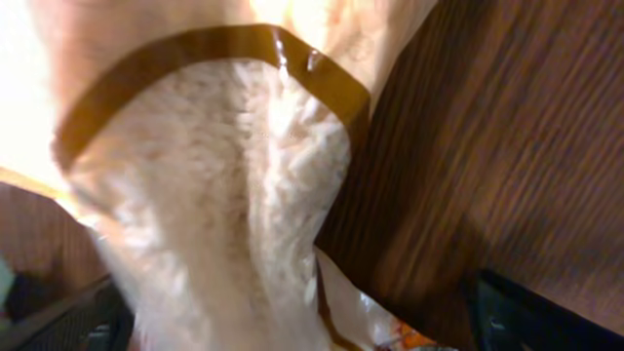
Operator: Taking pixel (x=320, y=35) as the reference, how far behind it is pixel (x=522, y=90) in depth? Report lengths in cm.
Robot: 3.4 centimeters
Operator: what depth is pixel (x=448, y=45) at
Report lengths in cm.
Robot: 8.0 centimeters
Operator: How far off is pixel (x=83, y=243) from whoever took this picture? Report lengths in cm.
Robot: 10.2 centimeters
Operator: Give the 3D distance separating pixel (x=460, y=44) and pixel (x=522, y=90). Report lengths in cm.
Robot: 2.1 centimeters
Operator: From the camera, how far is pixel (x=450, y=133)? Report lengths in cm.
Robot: 8.7 centimeters
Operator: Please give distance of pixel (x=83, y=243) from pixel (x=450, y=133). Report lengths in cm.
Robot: 11.8 centimeters
